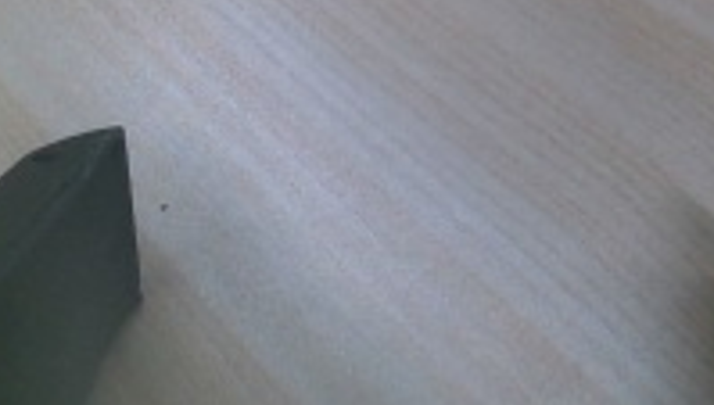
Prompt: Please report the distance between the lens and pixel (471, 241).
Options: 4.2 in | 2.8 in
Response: 4.2 in

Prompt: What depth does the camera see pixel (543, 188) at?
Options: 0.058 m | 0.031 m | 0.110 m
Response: 0.110 m

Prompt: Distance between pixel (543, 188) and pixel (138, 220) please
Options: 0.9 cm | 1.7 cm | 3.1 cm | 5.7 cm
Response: 5.7 cm

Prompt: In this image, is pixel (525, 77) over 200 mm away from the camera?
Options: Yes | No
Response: No

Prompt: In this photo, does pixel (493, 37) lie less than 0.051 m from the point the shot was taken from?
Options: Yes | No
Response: No

